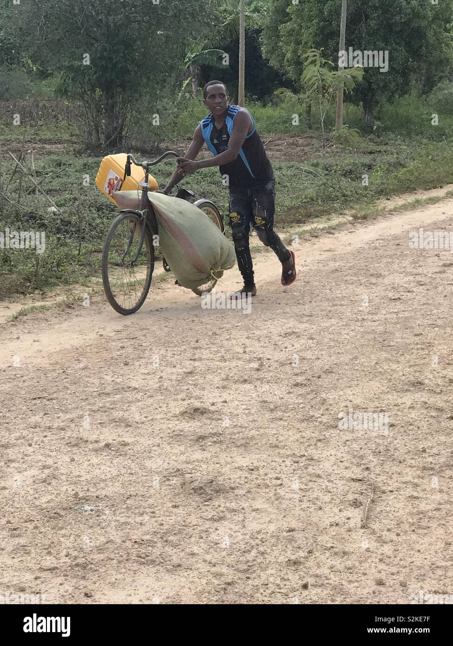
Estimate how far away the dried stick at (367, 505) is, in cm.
329.1
